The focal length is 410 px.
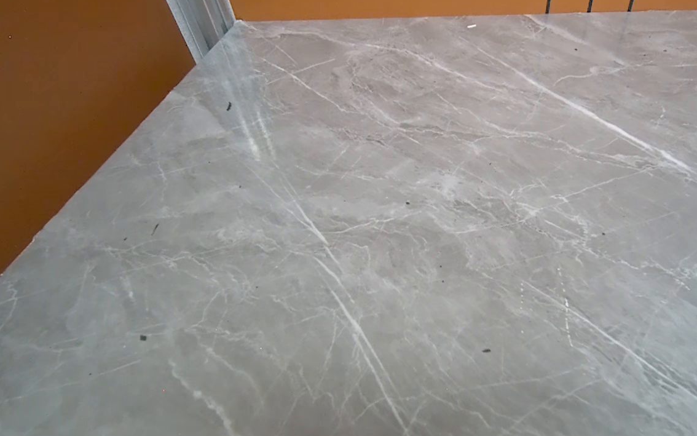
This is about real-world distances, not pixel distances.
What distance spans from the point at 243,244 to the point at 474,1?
311 mm

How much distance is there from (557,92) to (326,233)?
0.656 ft

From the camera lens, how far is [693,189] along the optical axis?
20.5 centimetres

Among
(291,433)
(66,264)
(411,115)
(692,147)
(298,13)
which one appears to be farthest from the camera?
(298,13)

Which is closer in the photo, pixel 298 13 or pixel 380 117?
pixel 380 117

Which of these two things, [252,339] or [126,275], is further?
[126,275]

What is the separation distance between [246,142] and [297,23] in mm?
193

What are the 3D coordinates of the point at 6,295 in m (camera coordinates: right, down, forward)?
(-0.185, 0.042, 0.263)

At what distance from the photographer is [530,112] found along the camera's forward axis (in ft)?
0.928

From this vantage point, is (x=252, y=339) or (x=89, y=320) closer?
(x=252, y=339)

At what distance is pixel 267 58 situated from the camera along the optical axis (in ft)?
1.364

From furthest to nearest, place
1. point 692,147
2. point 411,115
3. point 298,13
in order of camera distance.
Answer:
1. point 298,13
2. point 411,115
3. point 692,147

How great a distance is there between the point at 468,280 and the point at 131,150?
27.1cm

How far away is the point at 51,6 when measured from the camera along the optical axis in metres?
0.342

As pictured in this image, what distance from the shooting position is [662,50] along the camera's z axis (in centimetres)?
30.5

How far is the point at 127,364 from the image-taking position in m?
0.212

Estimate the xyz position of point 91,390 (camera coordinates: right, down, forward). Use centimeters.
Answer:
(-11.4, 7.4, 20.6)

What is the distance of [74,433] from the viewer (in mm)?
193

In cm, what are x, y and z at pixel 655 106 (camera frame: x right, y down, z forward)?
(21.2, -7.3, 25.9)

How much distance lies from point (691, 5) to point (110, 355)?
1.637ft

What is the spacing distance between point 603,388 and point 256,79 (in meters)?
0.349

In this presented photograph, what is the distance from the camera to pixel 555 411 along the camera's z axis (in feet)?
0.486

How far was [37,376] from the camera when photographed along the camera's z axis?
21.9 centimetres
